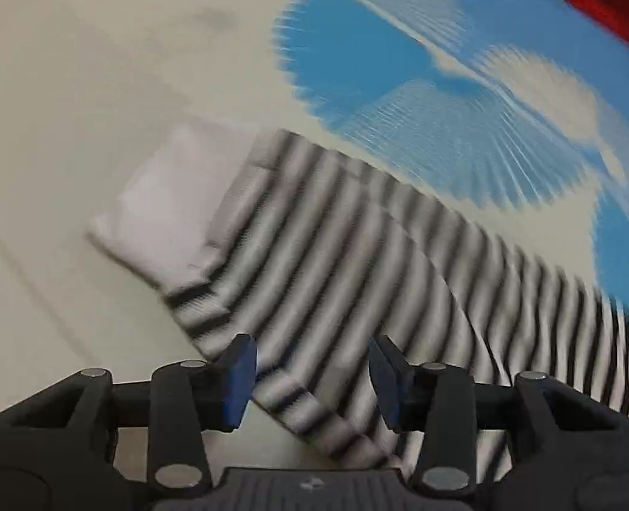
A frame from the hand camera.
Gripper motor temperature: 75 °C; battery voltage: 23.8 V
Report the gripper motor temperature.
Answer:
The gripper motor temperature is 75 °C.
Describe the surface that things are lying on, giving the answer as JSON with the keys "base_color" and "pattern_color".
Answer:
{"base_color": "cream", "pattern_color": "blue"}
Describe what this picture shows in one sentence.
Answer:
A black two-fingered gripper is held over a black-and-white striped piece of fabric with a plain pale end, lying on a pale surface with a blue pattern.
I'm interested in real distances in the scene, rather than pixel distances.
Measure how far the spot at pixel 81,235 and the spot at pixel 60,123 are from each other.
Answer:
approx. 8.2 centimetres
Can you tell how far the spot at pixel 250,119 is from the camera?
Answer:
approx. 27.0 centimetres
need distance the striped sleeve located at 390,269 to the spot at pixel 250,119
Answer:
approx. 12.4 centimetres
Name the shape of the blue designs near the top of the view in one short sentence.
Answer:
They are shaped like open fans.
